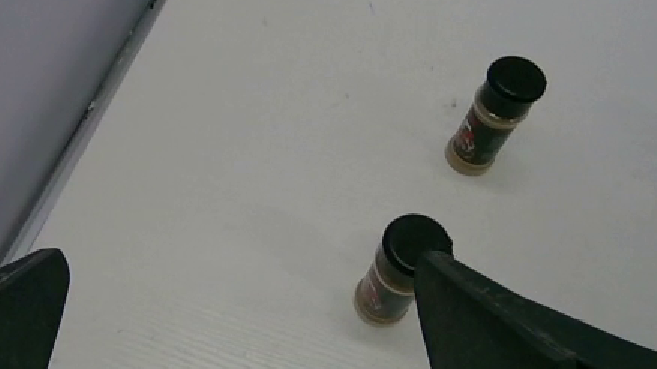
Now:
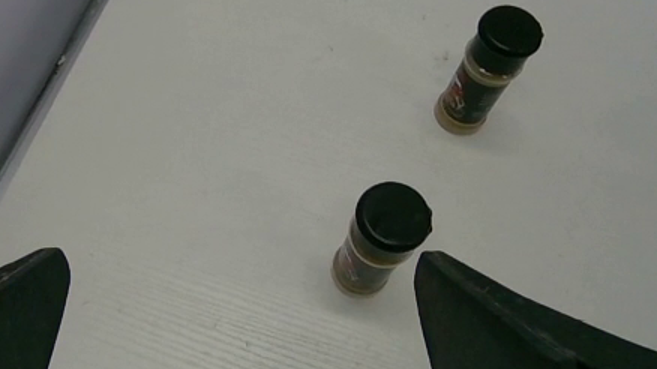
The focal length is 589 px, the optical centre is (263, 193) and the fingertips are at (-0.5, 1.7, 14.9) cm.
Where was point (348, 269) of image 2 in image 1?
[372, 298]
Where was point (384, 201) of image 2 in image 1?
[409, 231]
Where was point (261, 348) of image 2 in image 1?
out of view
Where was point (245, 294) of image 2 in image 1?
[272, 324]
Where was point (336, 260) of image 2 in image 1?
[359, 290]
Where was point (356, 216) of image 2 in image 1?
[383, 244]
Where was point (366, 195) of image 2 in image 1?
[392, 225]
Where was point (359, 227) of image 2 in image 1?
[386, 254]
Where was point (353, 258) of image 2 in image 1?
[377, 287]
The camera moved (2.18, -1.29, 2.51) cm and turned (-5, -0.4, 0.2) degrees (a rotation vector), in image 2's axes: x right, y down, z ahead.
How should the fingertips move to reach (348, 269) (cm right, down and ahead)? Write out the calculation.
Match in image 1: (372, 298)
Lens distortion: small
With the camera's turn undone = (372, 298) rotated by (5, 0.4, -0.2) degrees = (375, 245)
Shift in x = 375 - 348 = 27 px
Pixels from centre = 375 - 263 = 112 px
Depth = (focal length * move right - pixels from centre * move ahead) / shift = (589 * 2.18 - 112 * 2.51) / 27 = (1284.02 - 281.12) / 27 = 1002.9 / 27 = 37.1 cm
Right of the camera = (x - centre x) * depth / focal length = (348 - 263) * 37.1 / 589 = 5.4 cm
Down from the camera = (y - centre y) * depth / focal length = (269 - 193) * 37.1 / 589 = 4.8 cm
Offset = (right, down, depth) - fingertips = (5.4, 4.8, 37.1) - (-0.5, 1.7, 14.9) = (5.9, 3.1, 22.2) cm
Between the fingers? no
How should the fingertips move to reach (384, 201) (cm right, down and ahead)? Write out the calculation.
Match in image 1: (409, 231)
Lens distortion: small
With the camera's turn undone = (409, 231) rotated by (5, 0.4, -0.2) degrees = (413, 179)
Shift in x = 413 - 384 = 29 px
Pixels from centre = 413 - 263 = 150 px
Depth = (focal length * move right - pixels from centre * move ahead) / shift = (589 * 2.18 - 150 * 2.51) / 29 = (1284.02 - 376.5) / 29 = 907.52 / 29 = 31.3 cm
Right of the camera = (x - centre x) * depth / focal length = (384 - 263) * 31.3 / 589 = 6.4 cm
Down from the camera = (y - centre y) * depth / focal length = (201 - 193) * 31.3 / 589 = 0.4 cm
Offset = (right, down, depth) - fingertips = (6.4, 0.4, 31.3) - (-0.5, 1.7, 14.9) = (6.9, -1.3, 16.4) cm
Between the fingers? no
